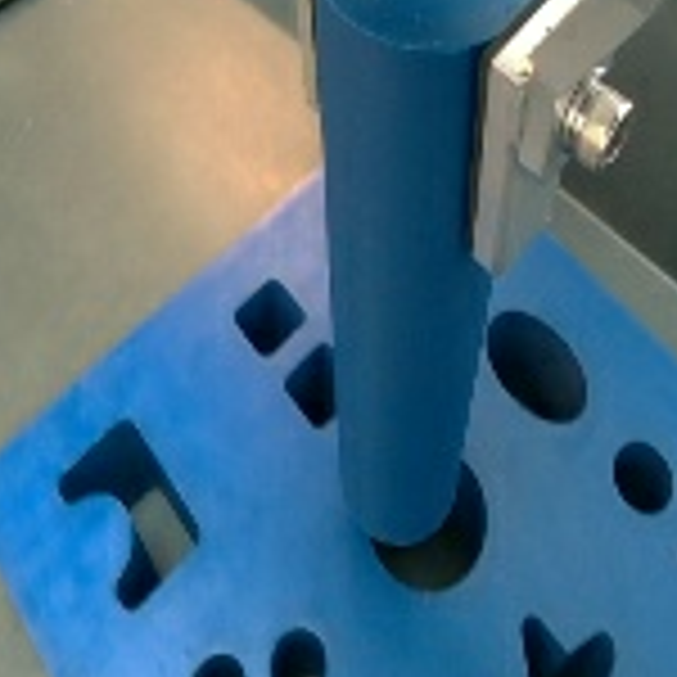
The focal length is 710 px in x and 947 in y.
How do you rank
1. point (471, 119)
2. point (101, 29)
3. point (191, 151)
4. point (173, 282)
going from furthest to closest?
1. point (101, 29)
2. point (191, 151)
3. point (173, 282)
4. point (471, 119)

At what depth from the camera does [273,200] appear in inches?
14.71

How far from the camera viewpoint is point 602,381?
0.897 ft

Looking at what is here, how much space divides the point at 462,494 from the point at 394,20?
0.631 feet

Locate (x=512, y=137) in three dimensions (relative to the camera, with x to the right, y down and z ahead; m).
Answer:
(0.027, -0.024, 0.108)

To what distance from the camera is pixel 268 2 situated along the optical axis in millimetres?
442

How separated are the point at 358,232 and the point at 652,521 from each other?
0.17m

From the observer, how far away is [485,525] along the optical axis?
0.840 feet

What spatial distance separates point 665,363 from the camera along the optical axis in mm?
276

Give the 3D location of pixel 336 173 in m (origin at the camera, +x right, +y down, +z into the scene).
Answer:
(0.000, -0.023, 0.133)

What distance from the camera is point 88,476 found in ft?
0.90

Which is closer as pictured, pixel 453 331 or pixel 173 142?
pixel 453 331

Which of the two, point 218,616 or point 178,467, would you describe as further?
point 178,467

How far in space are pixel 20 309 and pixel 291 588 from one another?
189 mm

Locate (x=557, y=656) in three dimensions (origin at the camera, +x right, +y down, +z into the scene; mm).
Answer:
(75, 81, 238)

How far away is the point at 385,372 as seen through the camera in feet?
0.53

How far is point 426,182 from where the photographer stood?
0.12m

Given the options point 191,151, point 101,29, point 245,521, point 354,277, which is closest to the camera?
point 354,277

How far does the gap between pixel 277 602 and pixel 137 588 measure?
5.7 cm

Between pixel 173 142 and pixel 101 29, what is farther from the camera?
pixel 101 29

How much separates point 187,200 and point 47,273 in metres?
0.07

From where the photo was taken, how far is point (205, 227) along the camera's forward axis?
0.37m
